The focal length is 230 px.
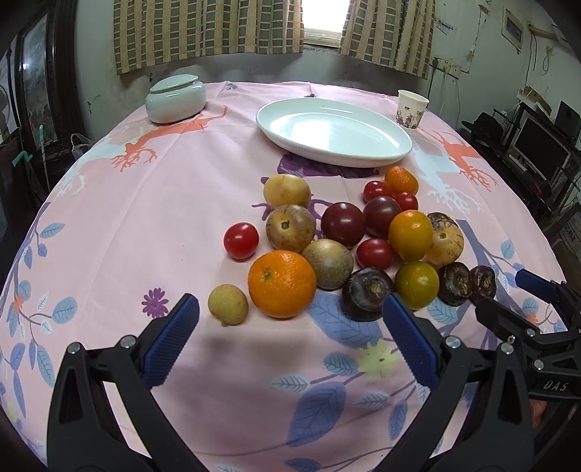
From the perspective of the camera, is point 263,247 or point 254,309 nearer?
point 254,309

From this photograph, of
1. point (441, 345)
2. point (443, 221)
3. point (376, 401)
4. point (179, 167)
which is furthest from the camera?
point (179, 167)

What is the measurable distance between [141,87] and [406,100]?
3.935 feet

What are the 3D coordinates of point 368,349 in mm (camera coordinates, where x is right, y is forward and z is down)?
(56, 140, 82)

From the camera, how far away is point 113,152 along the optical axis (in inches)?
11.24

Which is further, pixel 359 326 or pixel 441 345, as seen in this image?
pixel 359 326

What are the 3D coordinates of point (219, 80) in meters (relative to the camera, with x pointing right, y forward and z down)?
(-0.342, 0.851, -0.742)

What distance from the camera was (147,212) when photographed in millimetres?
209

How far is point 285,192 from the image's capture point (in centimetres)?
19.1

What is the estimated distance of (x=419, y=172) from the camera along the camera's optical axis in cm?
30.0

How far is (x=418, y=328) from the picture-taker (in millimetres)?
74

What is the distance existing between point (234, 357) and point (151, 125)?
46.5 centimetres

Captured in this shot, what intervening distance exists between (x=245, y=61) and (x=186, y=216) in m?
0.988

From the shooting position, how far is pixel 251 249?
0.178 metres

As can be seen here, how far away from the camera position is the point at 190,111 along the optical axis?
0.370 meters

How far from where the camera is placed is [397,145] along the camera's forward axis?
321mm

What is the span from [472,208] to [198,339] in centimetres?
37.4

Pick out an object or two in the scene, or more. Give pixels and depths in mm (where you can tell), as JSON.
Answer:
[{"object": "lidded pale ceramic jar", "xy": [175, 94], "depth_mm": 328}, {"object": "empty white oval plate", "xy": [380, 155]}]
